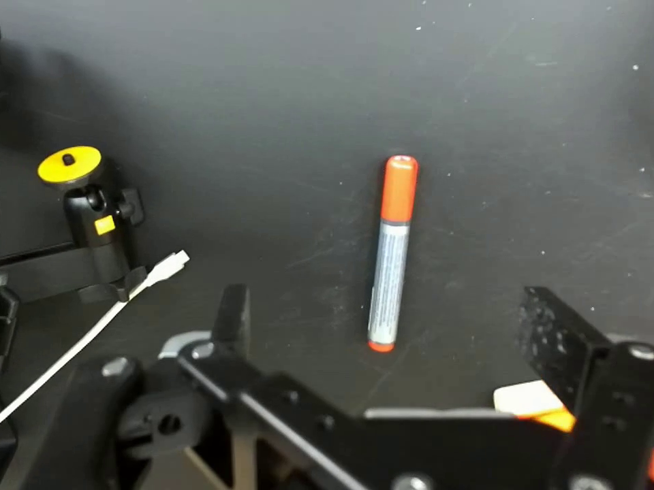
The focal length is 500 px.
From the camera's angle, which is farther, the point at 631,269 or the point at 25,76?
the point at 631,269

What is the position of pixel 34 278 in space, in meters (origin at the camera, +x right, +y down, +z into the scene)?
(-0.166, 0.019, 0.272)

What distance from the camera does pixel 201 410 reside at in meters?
0.111

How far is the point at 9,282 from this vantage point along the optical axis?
264 mm

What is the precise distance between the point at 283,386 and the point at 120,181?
0.254 metres

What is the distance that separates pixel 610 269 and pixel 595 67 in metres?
0.128

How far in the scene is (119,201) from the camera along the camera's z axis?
0.300 m

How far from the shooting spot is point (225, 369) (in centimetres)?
10.7

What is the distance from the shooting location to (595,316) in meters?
0.346

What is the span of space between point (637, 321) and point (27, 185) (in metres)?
0.408

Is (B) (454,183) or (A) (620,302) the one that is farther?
(A) (620,302)

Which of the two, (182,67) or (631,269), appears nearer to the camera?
(182,67)

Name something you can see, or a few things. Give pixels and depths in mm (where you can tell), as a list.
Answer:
- cream board (525,396): 365 mm
- white cable (71,352)
- yellow-topped mount (92,218): 277 mm

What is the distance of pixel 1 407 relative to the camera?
373mm

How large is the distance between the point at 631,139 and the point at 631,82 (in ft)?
0.105

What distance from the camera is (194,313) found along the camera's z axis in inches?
13.52

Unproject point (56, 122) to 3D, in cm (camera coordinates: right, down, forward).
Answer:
(-16.3, -7.4, 29.2)

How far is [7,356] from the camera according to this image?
0.235 m
